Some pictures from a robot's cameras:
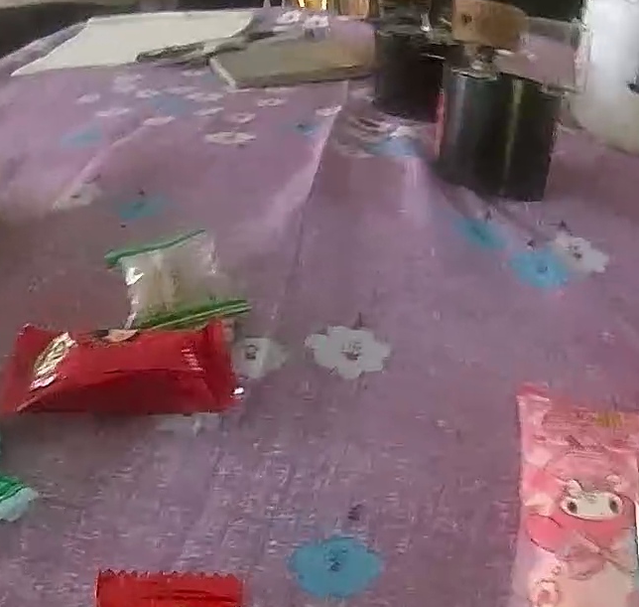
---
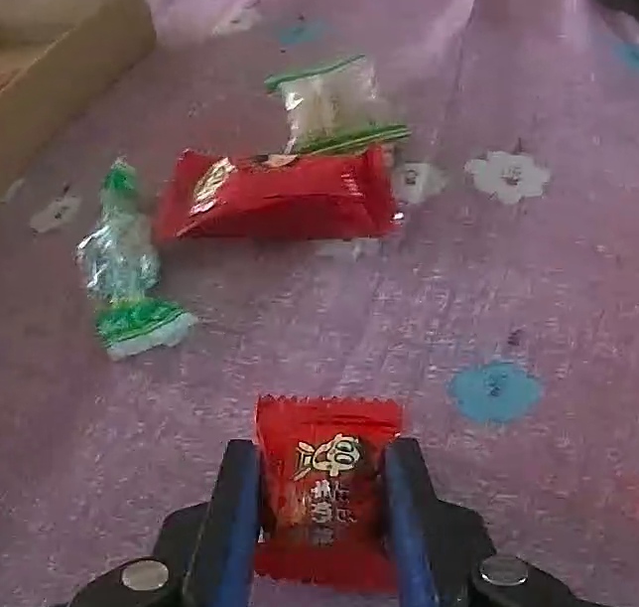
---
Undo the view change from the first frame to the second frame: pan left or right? right
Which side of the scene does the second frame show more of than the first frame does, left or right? left
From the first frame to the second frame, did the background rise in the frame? yes
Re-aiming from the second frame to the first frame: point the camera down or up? up
